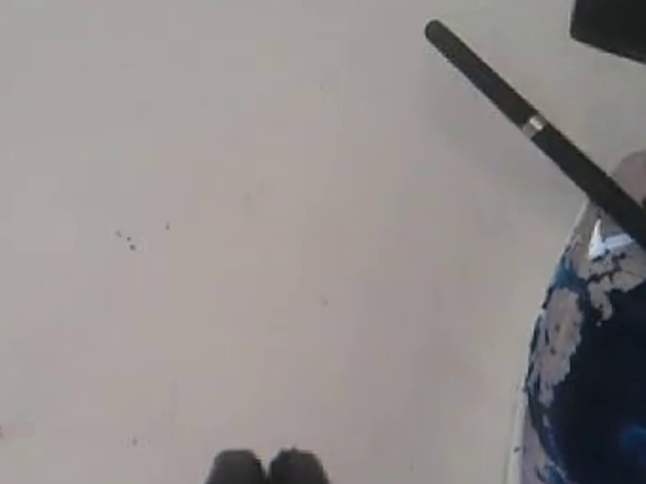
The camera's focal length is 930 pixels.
**What's the range from the camera to the point at x=574, y=403? Use cm. Number only.**
31.4

**How far back from the lens is the point at x=392, y=88? Use cm. Number only.**
40.9

**Give me the range from the camera to the point at x=8, y=14. Use cm. Number only.**
35.6

**Depth-wise, the point at x=544, y=69 or the point at x=580, y=236: which comes first?**
point at x=580, y=236

**At what distance from the camera does the point at x=12, y=317 appear? Use cm. Number only.**
27.1

